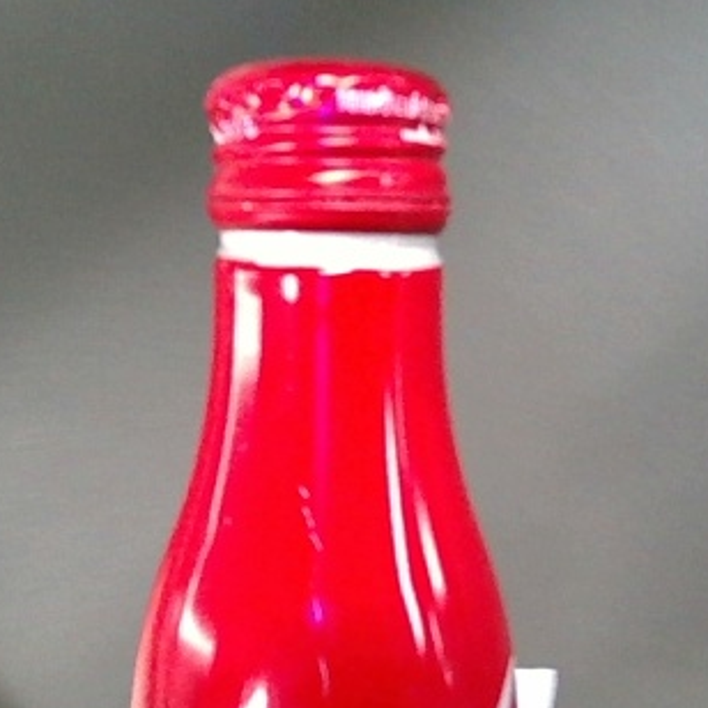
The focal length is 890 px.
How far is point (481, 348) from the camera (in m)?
0.321
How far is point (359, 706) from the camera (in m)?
0.092
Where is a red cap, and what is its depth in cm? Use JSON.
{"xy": [329, 145], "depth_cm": 8.9}
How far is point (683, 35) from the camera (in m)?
0.303
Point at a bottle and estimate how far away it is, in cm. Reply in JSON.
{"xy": [322, 686], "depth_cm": 9.1}
